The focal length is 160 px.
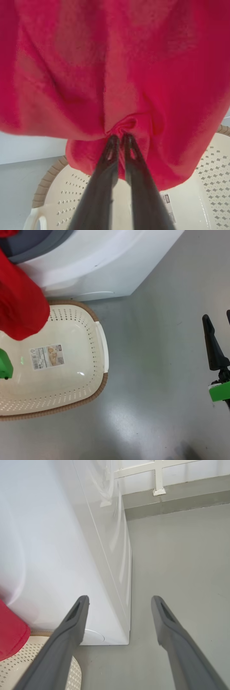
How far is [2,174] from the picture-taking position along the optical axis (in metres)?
0.31

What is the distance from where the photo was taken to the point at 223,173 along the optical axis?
8.21 inches

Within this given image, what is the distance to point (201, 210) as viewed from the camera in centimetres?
24.6

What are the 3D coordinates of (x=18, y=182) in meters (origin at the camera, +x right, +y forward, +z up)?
(-0.181, 0.305, -0.127)

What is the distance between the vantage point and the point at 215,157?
211 mm

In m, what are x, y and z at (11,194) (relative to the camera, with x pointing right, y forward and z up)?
(-0.188, 0.297, -0.145)

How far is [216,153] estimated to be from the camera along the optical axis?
205 millimetres

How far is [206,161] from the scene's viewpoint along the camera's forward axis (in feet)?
0.74

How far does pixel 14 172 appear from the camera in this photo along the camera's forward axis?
0.31 m

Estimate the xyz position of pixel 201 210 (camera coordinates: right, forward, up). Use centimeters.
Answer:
(14.1, 24.7, -15.6)

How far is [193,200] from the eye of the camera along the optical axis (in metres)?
0.26

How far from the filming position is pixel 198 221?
24.8 centimetres
